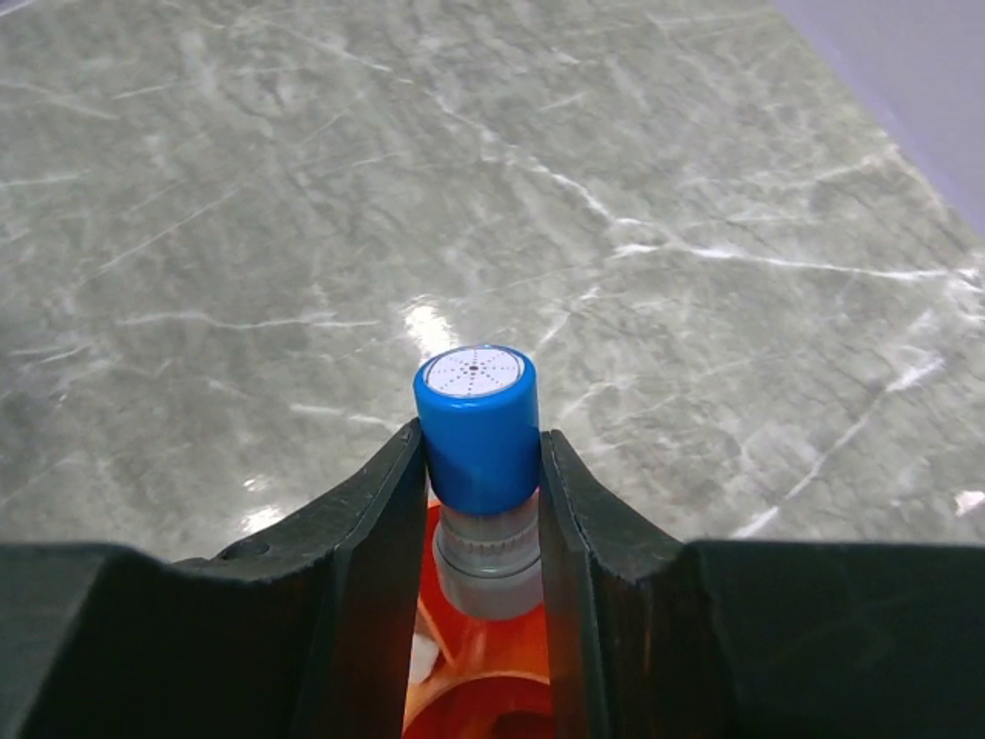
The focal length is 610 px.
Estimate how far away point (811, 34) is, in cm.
33.4
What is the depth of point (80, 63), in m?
0.350
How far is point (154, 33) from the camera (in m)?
0.354
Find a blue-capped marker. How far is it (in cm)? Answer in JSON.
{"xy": [473, 391], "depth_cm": 13.0}
